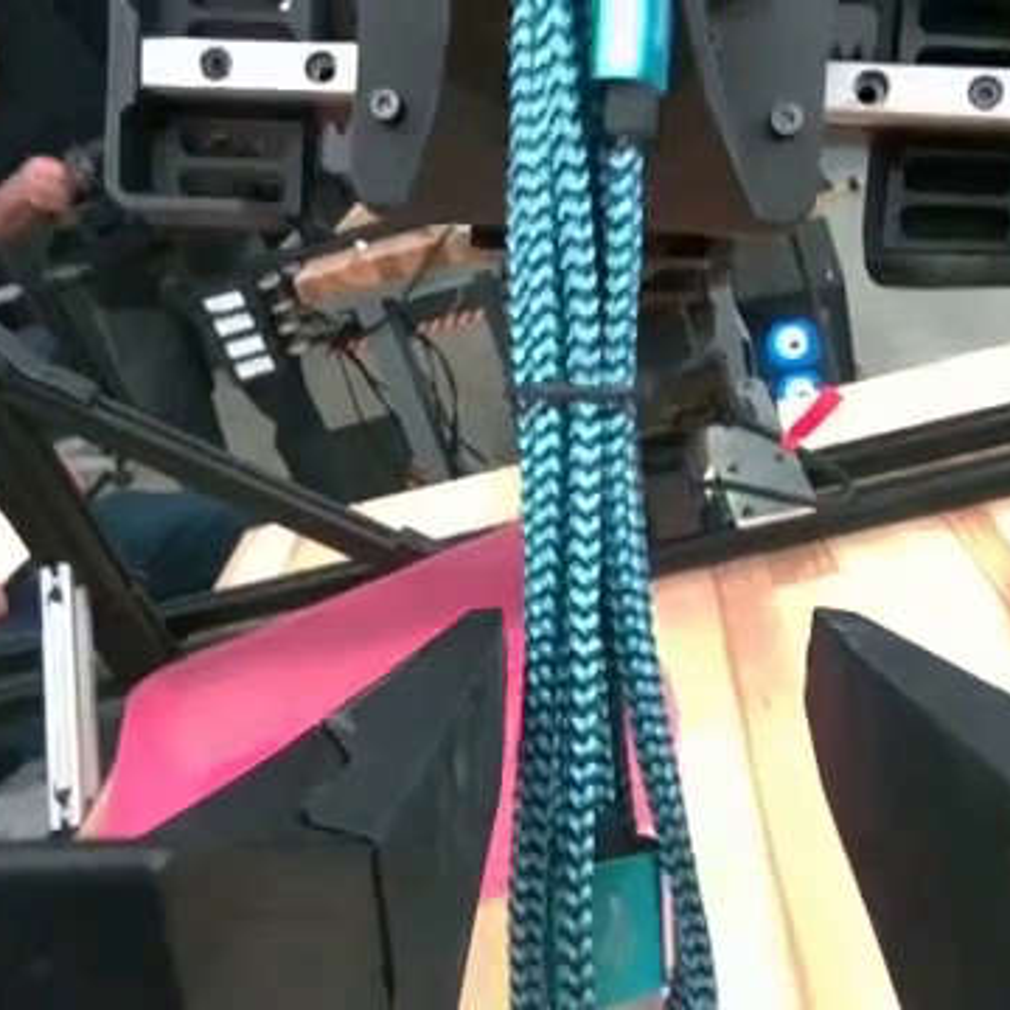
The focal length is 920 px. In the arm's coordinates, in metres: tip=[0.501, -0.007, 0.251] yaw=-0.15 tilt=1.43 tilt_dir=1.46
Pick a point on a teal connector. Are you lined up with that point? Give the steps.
Teal connector: at (627, 43)
Where the gripper would land, going straight down: (673, 654)
Gap right in the picture ≈ 0.013 m, ignoring height (the point only appears left of the landing spot because of the viewpoint)
Gap up in the picture ≈ 0.025 m
Picture right, in the arm's axes = (cos(yaw), sin(yaw)) = (cos(-0.15), sin(-0.15)) = (0.989, -0.149)
Picture up, in the arm's axes = (-sin(yaw), cos(yaw)) = (0.149, 0.989)
Move = gap right * picture right + gap up * picture up = 0.013 * (0.989, -0.149) + 0.025 * (0.149, 0.989) = (0.017, 0.023) m
Target = tip + move = (0.501, -0.007) + (0.017, 0.023) = (0.518, 0.016) m
Distance to move = sqrt(0.017^2 + 0.023^2) = 0.029 m
Lined up (within 0.02 m)? 0.029 >= 0.02, so no
